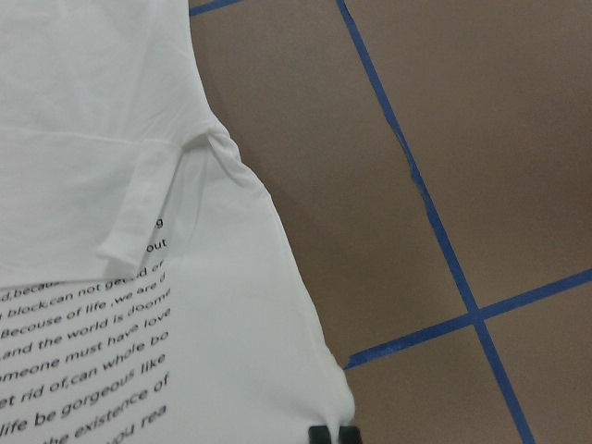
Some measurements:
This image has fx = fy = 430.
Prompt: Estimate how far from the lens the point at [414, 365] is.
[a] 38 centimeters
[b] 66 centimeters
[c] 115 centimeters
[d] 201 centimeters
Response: [a] 38 centimeters

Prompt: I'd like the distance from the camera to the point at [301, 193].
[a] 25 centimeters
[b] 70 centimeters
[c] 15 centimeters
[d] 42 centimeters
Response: [d] 42 centimeters

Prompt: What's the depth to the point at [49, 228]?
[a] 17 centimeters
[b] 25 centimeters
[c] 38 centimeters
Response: [c] 38 centimeters

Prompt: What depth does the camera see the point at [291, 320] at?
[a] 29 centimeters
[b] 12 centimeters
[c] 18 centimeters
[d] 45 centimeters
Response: [a] 29 centimeters

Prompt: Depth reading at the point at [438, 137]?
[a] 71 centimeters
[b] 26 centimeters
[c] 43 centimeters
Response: [c] 43 centimeters

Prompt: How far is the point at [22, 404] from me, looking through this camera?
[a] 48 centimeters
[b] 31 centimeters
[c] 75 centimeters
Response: [b] 31 centimeters

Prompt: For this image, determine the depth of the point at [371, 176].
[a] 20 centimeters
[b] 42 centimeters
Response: [b] 42 centimeters

